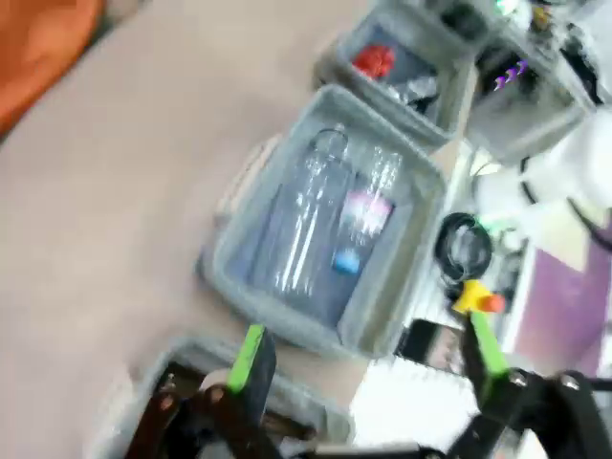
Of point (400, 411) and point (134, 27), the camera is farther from point (400, 411).
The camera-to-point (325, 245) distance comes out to 45 centimeters.
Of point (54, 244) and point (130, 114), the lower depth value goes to point (54, 244).
